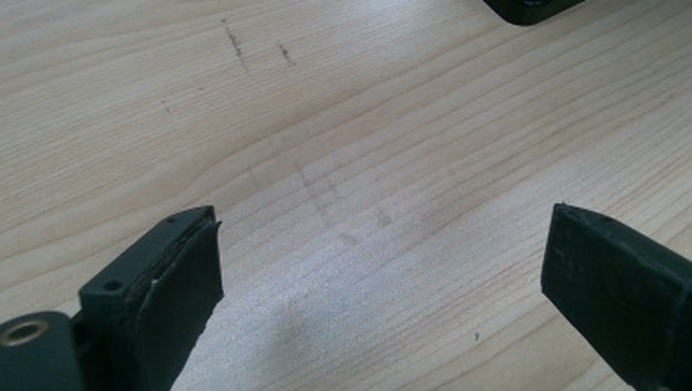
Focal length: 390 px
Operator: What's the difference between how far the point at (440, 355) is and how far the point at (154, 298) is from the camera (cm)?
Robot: 7.0cm
